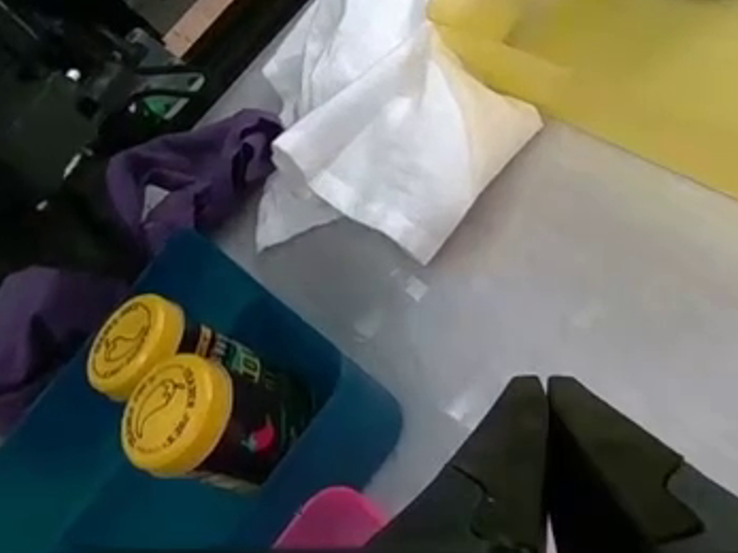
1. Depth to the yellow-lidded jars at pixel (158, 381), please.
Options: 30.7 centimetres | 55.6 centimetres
30.7 centimetres
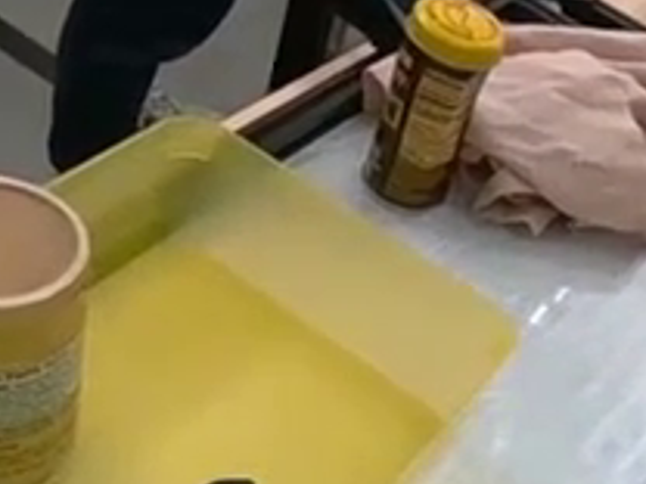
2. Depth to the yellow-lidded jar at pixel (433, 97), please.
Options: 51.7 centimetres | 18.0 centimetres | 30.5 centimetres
51.7 centimetres
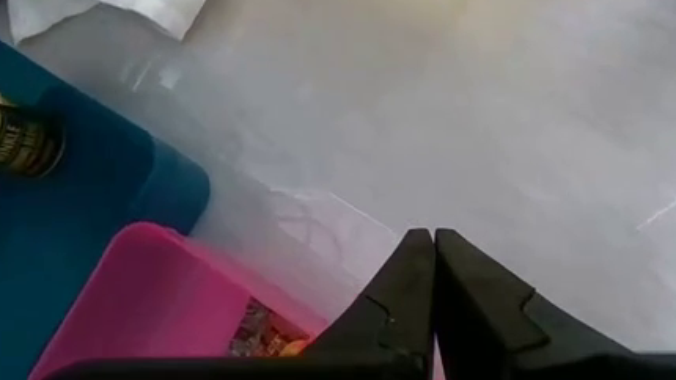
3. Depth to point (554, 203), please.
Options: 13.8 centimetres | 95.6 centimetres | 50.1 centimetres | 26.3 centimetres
26.3 centimetres
